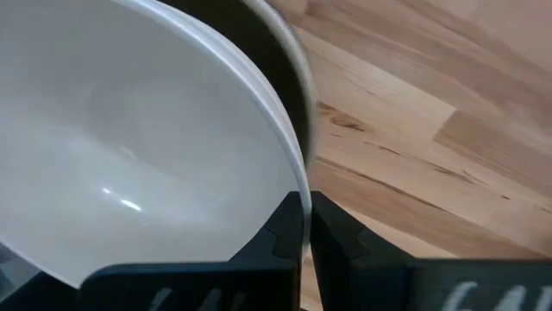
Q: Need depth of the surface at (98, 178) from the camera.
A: 0.152 metres
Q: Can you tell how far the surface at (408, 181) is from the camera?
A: 0.263 metres
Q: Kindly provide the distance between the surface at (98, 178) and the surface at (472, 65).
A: 0.260 metres
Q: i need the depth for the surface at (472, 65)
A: 0.207 metres
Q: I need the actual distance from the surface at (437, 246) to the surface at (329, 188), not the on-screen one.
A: 0.137 metres
